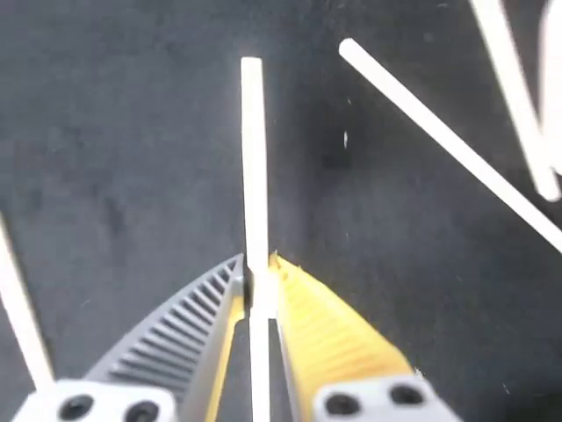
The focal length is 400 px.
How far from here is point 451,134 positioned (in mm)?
148

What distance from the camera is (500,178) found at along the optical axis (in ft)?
0.505

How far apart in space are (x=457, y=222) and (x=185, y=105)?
0.117m

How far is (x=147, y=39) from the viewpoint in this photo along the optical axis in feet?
0.455

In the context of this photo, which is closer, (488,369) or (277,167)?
(277,167)

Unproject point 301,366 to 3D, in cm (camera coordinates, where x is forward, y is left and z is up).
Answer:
(8.9, -0.7, -3.6)

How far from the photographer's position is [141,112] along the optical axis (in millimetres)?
150

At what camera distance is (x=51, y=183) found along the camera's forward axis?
163mm

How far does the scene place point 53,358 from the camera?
0.656ft

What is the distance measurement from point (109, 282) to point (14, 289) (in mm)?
45

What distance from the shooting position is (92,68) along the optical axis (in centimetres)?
14.3

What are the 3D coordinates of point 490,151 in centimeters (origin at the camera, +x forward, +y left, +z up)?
(15.0, -8.2, 2.0)

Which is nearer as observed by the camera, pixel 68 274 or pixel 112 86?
pixel 112 86

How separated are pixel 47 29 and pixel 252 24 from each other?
71 millimetres

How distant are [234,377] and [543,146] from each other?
168 millimetres

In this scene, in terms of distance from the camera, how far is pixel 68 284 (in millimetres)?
182

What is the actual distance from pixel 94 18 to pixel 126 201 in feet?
0.224

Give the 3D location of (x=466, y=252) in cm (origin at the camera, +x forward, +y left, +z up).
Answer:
(16.7, -8.1, -1.9)

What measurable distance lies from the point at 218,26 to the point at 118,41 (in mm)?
35

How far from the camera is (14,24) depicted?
138mm

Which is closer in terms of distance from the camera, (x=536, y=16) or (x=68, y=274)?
(x=536, y=16)
